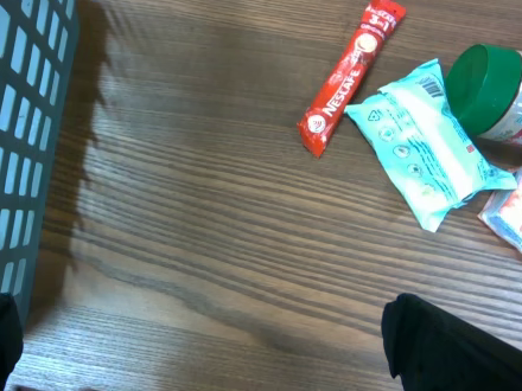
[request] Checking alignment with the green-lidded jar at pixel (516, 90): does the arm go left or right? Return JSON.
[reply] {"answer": "right"}
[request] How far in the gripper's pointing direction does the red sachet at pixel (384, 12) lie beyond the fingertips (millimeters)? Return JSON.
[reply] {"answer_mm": 293}
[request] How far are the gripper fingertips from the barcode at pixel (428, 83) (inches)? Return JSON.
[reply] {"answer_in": 11.5}
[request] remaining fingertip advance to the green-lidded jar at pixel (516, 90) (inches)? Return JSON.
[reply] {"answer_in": 7.7}
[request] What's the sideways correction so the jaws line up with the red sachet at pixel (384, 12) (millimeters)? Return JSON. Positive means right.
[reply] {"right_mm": 155}
